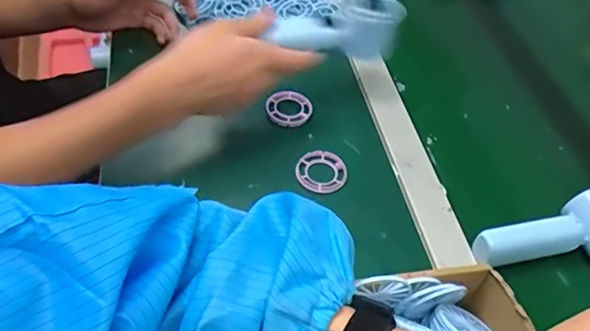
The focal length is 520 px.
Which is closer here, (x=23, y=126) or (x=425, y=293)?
(x=425, y=293)

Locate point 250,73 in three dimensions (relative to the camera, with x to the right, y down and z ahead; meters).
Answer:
(-0.043, -0.088, 0.501)

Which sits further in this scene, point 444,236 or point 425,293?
point 444,236

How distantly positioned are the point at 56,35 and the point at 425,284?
98.3 cm

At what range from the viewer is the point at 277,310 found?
0.272 meters

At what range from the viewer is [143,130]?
49.6 cm

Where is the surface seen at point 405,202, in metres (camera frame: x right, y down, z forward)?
(0.113, 0.038, 0.537)

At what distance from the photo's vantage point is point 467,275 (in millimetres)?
388

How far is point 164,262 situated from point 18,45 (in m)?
0.989

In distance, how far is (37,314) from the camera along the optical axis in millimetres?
231

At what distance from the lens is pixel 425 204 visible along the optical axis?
0.534 metres

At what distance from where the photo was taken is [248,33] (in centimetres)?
52.6

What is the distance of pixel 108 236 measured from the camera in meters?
0.243

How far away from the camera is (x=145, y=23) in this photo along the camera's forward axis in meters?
0.692

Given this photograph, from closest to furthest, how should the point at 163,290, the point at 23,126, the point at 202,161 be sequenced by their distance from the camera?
1. the point at 163,290
2. the point at 23,126
3. the point at 202,161

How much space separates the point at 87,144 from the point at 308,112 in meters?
0.248

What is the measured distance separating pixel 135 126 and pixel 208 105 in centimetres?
7.2

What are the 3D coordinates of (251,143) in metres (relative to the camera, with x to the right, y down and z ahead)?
(-0.050, -0.025, 0.605)

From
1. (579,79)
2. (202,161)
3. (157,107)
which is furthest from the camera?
(579,79)

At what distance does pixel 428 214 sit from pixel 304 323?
0.283 m

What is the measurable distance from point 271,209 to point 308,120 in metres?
0.295

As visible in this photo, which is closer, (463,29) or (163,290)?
(163,290)

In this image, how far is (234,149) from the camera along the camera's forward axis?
1.978 ft
